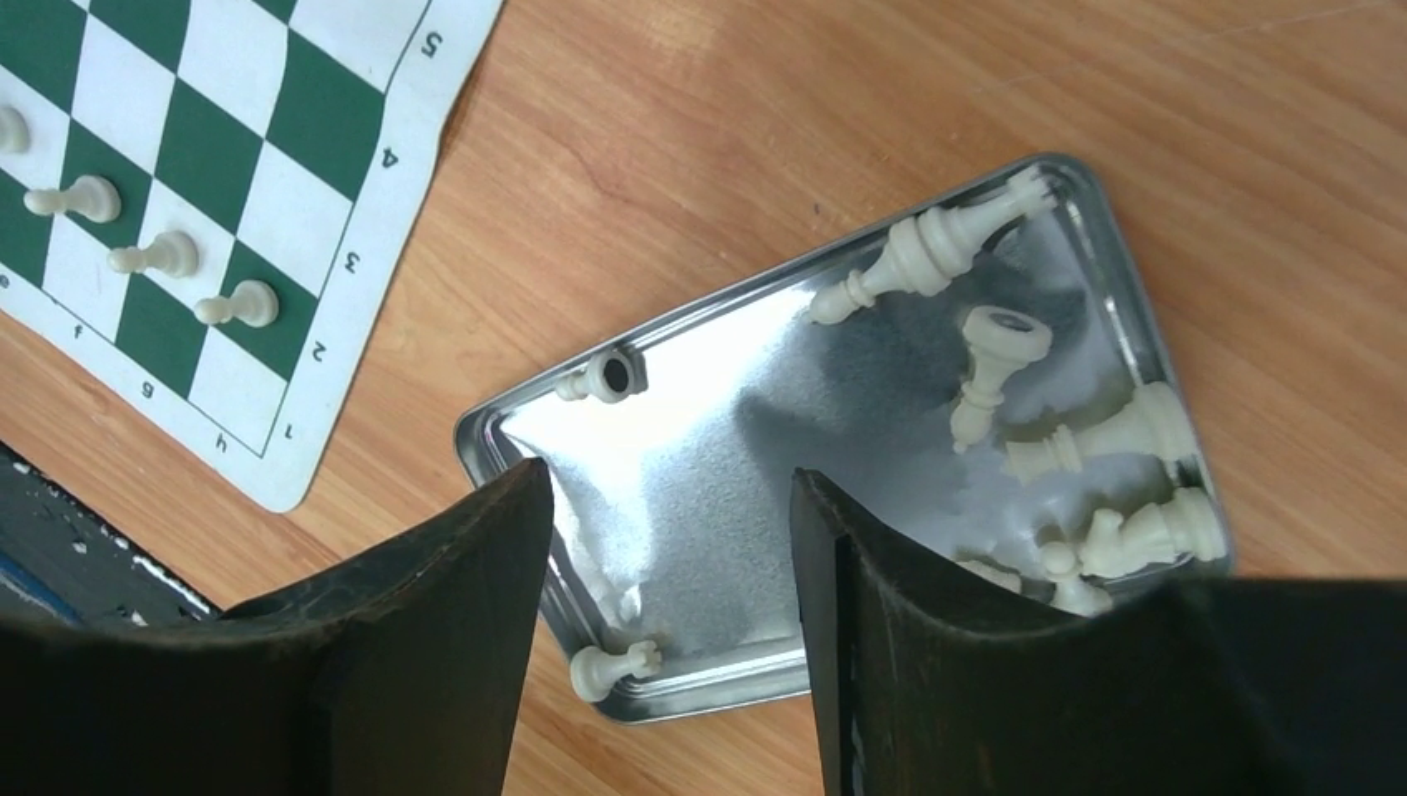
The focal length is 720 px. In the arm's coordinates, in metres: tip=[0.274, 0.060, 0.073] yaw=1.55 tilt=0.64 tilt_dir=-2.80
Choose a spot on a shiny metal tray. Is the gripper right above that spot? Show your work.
Shiny metal tray: pixel (783, 393)
Spot straight below the gripper: (732, 398)
Gap right in the image: about 0.015 m
Gap up in the image: about 0.002 m
Image right, in the arm's axes = (cos(yaw), sin(yaw)) = (cos(1.55), sin(1.55)) = (0.021, 1.000)
Image up, in the arm's axes = (-sin(yaw), cos(yaw)) = (-1.000, 0.021)
Move = gap right * image right + gap up * image up = 0.015 * (0.021, 1.000) + 0.002 * (-1.000, 0.021) = (-0.002, 0.015) m
New position = tip + move = (0.274, 0.060) + (-0.002, 0.015) = (0.272, 0.075) m
Length of the move = sqrt((-0.002)^2 + 0.015^2) = 0.015 m
Lined up (within 0.02 m)? 0.015 < 0.02, so yes
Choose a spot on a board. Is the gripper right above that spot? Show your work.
Board: pixel (251, 108)
Spot straight below the gripper: (732, 398)
Gap right in the image: about -0.156 m
Gap up in the image: about 0.085 m
Image right, in the arm's axes = (cos(yaw), sin(yaw)) = (cos(1.55), sin(1.55)) = (0.021, 1.000)
Image up, in the arm's axes = (-sin(yaw), cos(yaw)) = (-1.000, 0.021)
Move = gap right * image right + gap up * image up = -0.156 * (0.021, 1.000) + 0.085 * (-1.000, 0.021) = (-0.088, -0.154) m
New position = tip + move = (0.274, 0.060) + (-0.088, -0.154) = (0.186, -0.094) m
Length of the move = sqrt((-0.088)^2 + (-0.154)^2) = 0.177 m
Lined up (within 0.02 m)? 0.177 >= 0.02, so no
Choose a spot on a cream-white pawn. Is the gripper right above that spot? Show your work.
Cream-white pawn: pixel (251, 305)
Spot straight below the gripper: (732, 398)
Gap right in the image: about -0.168 m
Gap up in the image: about 0.023 m
Image right, in the arm's axes = (cos(yaw), sin(yaw)) = (cos(1.55), sin(1.55)) = (0.021, 1.000)
Image up, in the arm's axes = (-sin(yaw), cos(yaw)) = (-1.000, 0.021)
Move = gap right * image right + gap up * image up = -0.168 * (0.021, 1.000) + 0.023 * (-1.000, 0.021) = (-0.027, -0.168) m
New position = tip + move = (0.274, 0.060) + (-0.027, -0.168) = (0.247, -0.108) m
Length of the move = sqrt((-0.027)^2 + (-0.168)^2) = 0.170 m
Lined up (within 0.02 m)? 0.170 >= 0.02, so no
